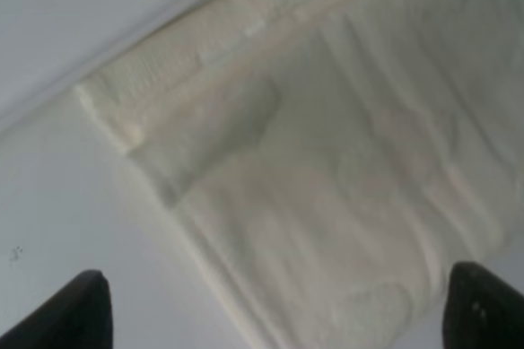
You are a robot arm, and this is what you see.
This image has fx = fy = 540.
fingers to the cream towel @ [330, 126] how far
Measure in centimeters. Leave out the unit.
7.0
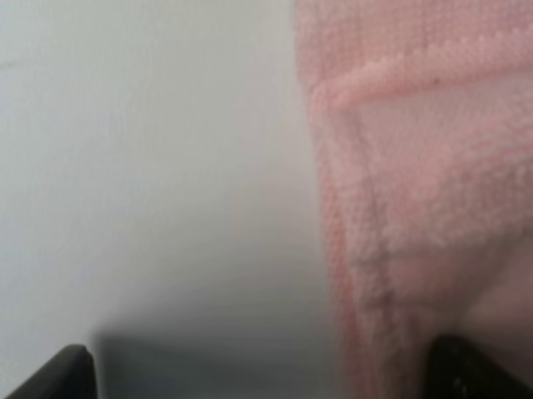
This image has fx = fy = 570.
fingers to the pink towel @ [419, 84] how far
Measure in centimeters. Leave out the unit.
6.6
